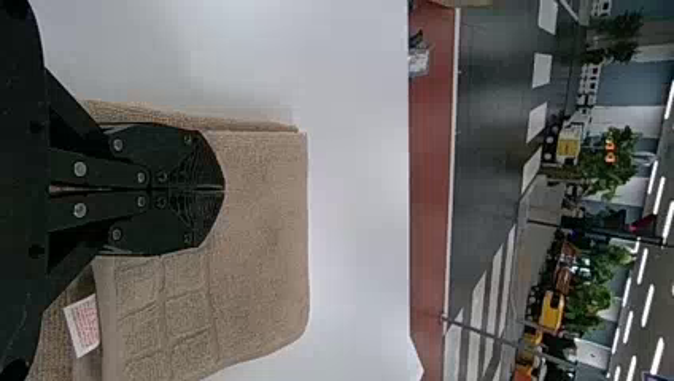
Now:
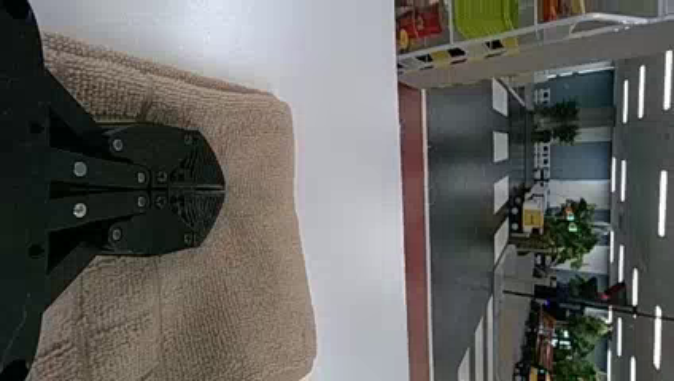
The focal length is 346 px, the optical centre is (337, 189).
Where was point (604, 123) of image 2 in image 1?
[671, 39]
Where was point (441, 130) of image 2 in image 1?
[474, 54]
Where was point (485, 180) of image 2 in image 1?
[520, 107]
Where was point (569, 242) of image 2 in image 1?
[604, 173]
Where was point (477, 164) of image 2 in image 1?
[512, 90]
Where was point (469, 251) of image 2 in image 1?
[495, 181]
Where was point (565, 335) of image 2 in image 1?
[586, 263]
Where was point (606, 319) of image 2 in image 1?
[631, 250]
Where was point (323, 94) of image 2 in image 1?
[326, 54]
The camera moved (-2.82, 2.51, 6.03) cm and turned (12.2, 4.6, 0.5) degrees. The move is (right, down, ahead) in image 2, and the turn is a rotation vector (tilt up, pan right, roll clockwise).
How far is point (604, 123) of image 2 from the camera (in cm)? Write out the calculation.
In image 1: (671, 39)
Lens distortion: small
Without the rotation = (671, 39) rotated by (-12.2, -4.6, -0.5) degrees = (602, 125)
Disparity in x = 602 - 604 = -2 px, too small to triangulate
Estimated depth ~ 931.5 cm
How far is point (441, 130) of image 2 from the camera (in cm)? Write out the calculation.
In image 1: (474, 54)
Lens distortion: small
Without the rotation = (474, 54) rotated by (-12.2, -4.6, -0.5) degrees = (435, 135)
Disparity in x = 435 - 441 = -6 px, too small to triangulate
Estimated depth ~ 354.2 cm
